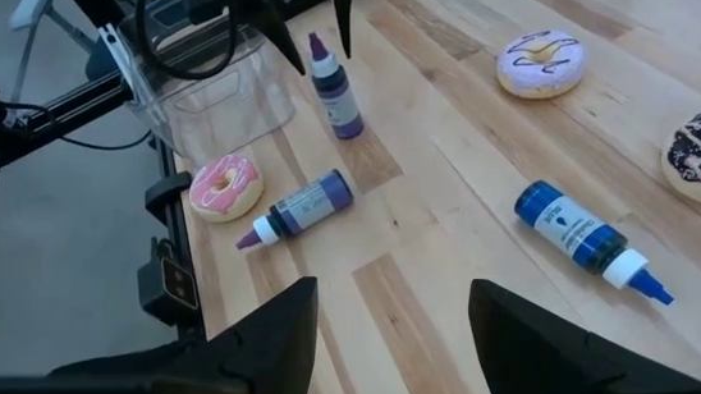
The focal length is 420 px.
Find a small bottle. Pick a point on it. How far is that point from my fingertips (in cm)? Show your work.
Where the fingertips would meet: at (395, 296), depth ~ 10.9 cm
Small bottle: at (590, 241), depth ~ 28.8 cm
Ahead = object depth - fingertip depth = 28.8 - 10.9 = 17.9 cm
Right of the fingertips ~ 15.4 cm
Down from the fingertips ~ -0.7 cm
Distance = sqrt(ahead**2 + right**2 + down**2) = sqrt(17.9**2 + 15.4**2 + (-0.7)**2) = 23.6 cm
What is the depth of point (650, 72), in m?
0.399
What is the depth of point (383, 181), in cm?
41.6
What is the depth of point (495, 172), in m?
0.385
